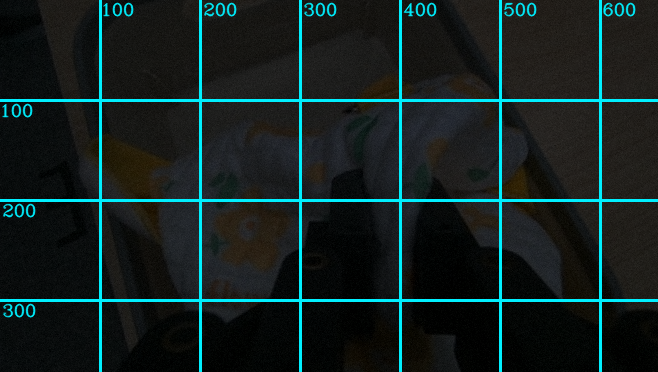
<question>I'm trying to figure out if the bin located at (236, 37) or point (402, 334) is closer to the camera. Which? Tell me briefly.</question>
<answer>Point (402, 334) is closest.</answer>
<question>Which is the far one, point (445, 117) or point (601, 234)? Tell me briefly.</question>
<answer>It's point (601, 234).</answer>
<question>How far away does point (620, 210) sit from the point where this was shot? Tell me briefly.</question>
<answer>It's roughly 25.3 centimetres from the lens.</answer>
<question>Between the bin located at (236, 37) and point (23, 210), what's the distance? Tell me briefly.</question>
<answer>Just about 90.2 centimetres.</answer>
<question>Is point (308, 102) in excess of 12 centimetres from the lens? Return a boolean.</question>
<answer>True</answer>
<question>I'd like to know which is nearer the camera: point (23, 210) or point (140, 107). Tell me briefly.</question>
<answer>Point (140, 107) is closer to the camera.</answer>
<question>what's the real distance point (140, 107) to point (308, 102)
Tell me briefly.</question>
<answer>Roughly 11.2 centimetres.</answer>
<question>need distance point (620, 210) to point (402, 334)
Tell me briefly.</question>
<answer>My estimate is 24.7 centimetres.</answer>
